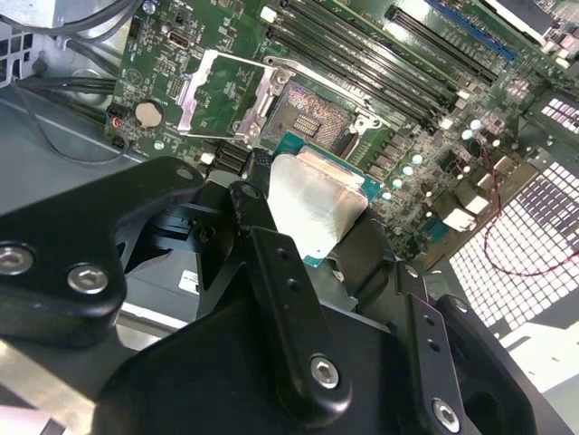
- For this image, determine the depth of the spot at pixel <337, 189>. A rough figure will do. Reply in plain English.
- The spot at pixel <337, 189> has a depth from the camera of 0.14 metres.
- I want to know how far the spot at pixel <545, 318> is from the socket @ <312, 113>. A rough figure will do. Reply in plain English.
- The straight-line distance between the spot at pixel <545, 318> and the socket @ <312, 113> is 0.21 metres.
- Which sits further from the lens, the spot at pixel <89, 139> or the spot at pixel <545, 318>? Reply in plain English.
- In terms of distance to the camera, between the spot at pixel <545, 318> and the spot at pixel <89, 139> the larger belongs to the spot at pixel <89, 139>.
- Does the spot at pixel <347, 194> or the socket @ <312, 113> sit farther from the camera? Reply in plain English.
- Between the spot at pixel <347, 194> and the socket @ <312, 113>, the greater distance from the camera belongs to the socket @ <312, 113>.
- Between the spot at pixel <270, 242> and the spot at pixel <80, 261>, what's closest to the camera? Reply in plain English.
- Between the spot at pixel <270, 242> and the spot at pixel <80, 261>, the one that comes first in depth is the spot at pixel <80, 261>.
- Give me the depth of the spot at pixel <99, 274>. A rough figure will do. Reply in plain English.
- The distance between the camera and the spot at pixel <99, 274> comes out to 0.06 metres.
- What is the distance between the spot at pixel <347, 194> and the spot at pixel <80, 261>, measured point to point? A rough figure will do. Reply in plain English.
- In the real scene, the spot at pixel <347, 194> and the spot at pixel <80, 261> are separated by 0.10 metres, point to point.
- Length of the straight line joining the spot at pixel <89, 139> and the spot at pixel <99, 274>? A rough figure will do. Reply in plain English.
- Between the spot at pixel <89, 139> and the spot at pixel <99, 274>, the distance is 0.27 metres.
